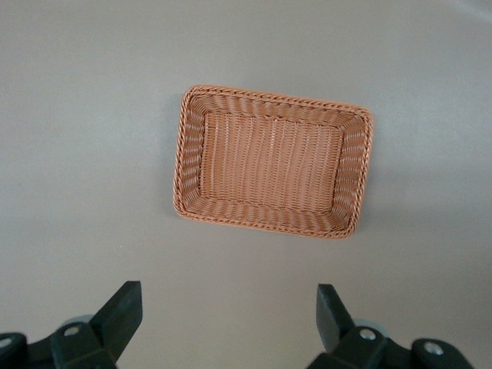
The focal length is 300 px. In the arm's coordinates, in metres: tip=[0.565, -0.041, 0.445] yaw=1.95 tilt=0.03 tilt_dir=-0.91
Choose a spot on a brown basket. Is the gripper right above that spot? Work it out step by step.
Brown basket: pixel (185, 153)
Where the gripper would land: (250, 197)
Gap right in the picture ≈ -0.116 m
Gap up in the picture ≈ 0.089 m
Picture right, in the arm's axes = (cos(yaw), sin(yaw)) = (cos(1.95), sin(1.95)) = (-0.370, 0.929)
Picture up, in the arm's axes = (-sin(yaw), cos(yaw)) = (-0.929, -0.370)
Move = gap right · picture right + gap up · picture up = -0.116 · (-0.370, 0.929) + 0.089 · (-0.929, -0.370) = (-0.040, -0.141) m
New position = tip + move = (0.565, -0.041) + (-0.040, -0.141) = (0.525, -0.182) m
Distance to move = √((-0.040)² + (-0.141)²) = 0.147 m
Lined up (within 0.02 m)? 0.147 ≥ 0.02, so no
